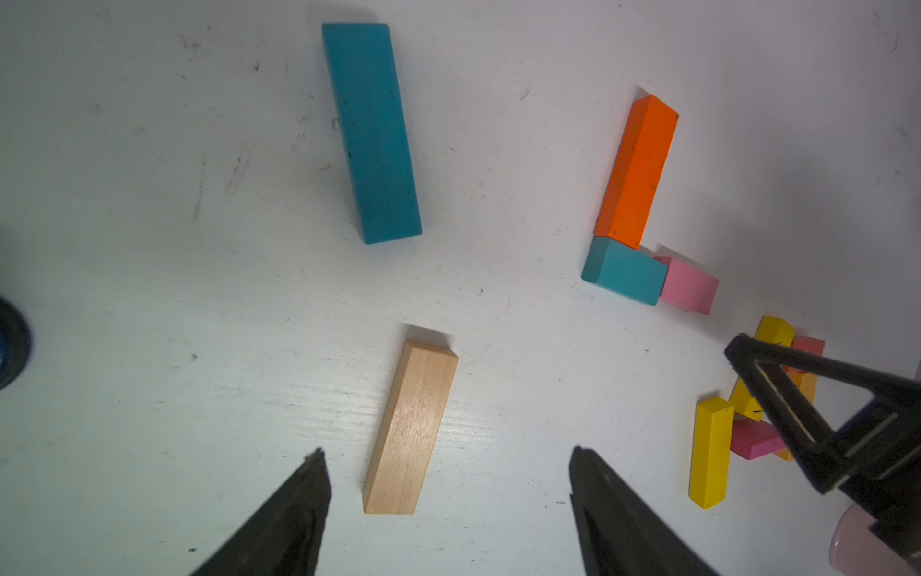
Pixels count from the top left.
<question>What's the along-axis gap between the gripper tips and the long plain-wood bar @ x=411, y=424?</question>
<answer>6.2 centimeters</answer>
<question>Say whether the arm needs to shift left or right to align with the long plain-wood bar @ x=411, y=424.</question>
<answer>left</answer>
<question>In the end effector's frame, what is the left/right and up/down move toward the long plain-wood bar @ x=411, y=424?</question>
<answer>2.4 centimeters to the left, 5.4 centimeters down</answer>
